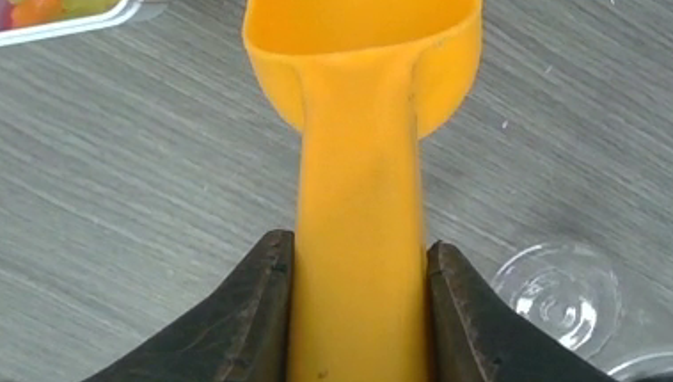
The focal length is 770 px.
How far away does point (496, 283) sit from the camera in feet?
1.043

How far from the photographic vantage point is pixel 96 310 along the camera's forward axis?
1.034ft

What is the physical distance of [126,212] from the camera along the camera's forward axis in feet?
1.002

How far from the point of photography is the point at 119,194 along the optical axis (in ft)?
0.996

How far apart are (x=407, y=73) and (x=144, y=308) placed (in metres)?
0.200

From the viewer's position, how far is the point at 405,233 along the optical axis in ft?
0.418

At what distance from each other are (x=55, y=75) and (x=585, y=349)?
24.1 cm

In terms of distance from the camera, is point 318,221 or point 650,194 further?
point 650,194

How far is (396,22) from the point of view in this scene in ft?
0.576

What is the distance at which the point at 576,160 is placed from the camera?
30.6 centimetres

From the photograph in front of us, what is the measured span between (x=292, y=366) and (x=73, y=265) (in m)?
0.217

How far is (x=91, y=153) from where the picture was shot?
299 millimetres

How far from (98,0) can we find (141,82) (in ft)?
0.133

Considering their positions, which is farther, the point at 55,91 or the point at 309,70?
the point at 55,91

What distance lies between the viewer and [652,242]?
0.315 meters

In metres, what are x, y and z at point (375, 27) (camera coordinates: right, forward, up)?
(0.009, 0.175, 0.038)

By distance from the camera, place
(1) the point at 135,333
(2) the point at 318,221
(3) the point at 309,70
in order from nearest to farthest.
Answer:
1. (2) the point at 318,221
2. (3) the point at 309,70
3. (1) the point at 135,333

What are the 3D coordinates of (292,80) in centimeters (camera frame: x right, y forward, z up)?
(-0.9, 16.0, 2.3)

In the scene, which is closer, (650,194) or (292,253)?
(292,253)

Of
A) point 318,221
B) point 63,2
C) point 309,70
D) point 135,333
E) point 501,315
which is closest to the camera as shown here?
point 501,315

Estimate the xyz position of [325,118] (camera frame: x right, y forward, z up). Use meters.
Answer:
(-0.002, 0.144, 0.014)

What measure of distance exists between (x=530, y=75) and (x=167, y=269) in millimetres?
163

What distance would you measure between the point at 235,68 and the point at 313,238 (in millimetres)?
177
